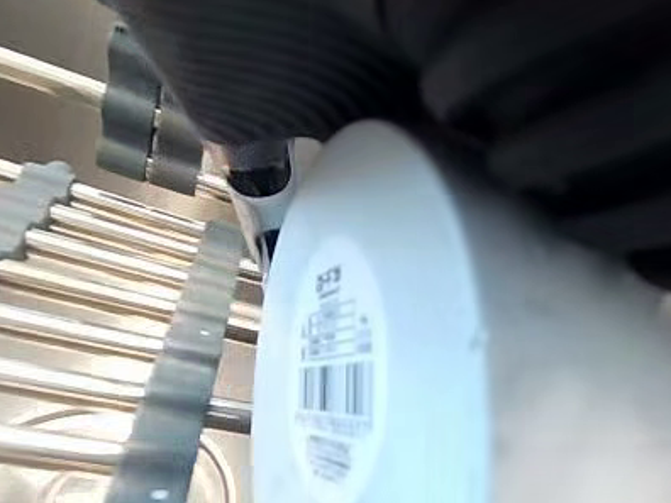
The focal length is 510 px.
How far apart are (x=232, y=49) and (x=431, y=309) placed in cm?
4.5

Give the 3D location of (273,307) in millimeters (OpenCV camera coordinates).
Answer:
(-11, 10, 95)

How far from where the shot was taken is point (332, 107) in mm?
82

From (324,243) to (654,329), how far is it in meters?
0.049

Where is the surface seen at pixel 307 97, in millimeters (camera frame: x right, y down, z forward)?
(-4, -23, 82)

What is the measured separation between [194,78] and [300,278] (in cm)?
3.3

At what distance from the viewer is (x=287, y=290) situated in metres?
0.091

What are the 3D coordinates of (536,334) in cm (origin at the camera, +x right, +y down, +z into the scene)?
(2.3, 0.9, 5.4)

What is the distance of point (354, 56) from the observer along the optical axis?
7.4 centimetres

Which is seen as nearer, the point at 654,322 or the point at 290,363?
the point at 654,322

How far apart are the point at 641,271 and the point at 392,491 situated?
0.137 ft

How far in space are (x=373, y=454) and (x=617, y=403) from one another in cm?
3.1

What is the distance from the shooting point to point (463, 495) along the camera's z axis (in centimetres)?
5.0

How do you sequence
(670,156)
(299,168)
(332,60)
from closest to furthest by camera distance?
1. (670,156)
2. (332,60)
3. (299,168)

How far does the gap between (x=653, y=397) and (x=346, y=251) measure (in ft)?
0.149

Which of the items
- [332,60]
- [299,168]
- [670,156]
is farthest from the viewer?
[299,168]

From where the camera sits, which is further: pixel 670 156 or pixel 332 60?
pixel 332 60

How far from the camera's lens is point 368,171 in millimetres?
74

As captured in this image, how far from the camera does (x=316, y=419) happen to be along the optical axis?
7.8cm

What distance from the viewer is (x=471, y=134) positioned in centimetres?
6.2

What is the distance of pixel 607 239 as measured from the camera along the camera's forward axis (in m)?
0.057

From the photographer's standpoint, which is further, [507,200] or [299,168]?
[299,168]

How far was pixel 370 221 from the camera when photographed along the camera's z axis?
0.236 ft
